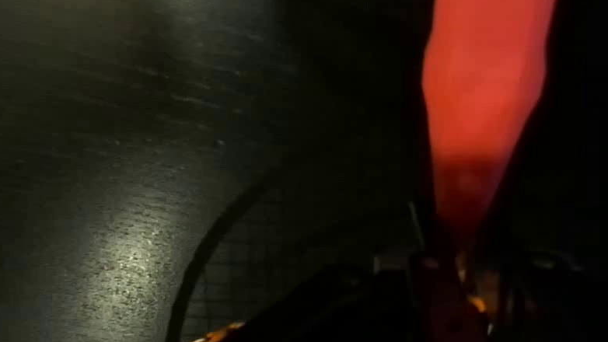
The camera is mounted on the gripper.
**Question:** Checking: how far is the spot at 355,255 from my camera right now? Roughly is fine. Reply in plain English.
**Answer:** The estimated depth of the spot at 355,255 from the camera is 244 millimetres.

**Question:** For my depth test, please say which of the spot at 559,187 and the spot at 99,248 is the farther object. Reply in plain English.
**Answer:** Of the spot at 559,187 and the spot at 99,248, the more remote from the camera is the spot at 99,248.

**Question:** Tell me the distance between the spot at 14,15 and the spot at 559,187. Roughly is fine. Reply in plain English.
**Answer:** distance from the spot at 14,15 to the spot at 559,187 is roughly 212 millimetres

**Question:** Give me the depth of the spot at 117,26. Roughly is fine. Reply in plain English.
**Answer:** The z-distance from the camera to the spot at 117,26 is 209 millimetres.

**Question:** Give me the depth of the spot at 14,15. Roughly is fine. Reply in plain English.
**Answer:** The camera depth at the spot at 14,15 is 212 millimetres.

**Question:** Need depth of the spot at 96,239 from the camera. Roughly is fine. Reply in plain English.
**Answer:** The camera is separated from the spot at 96,239 by 257 millimetres.

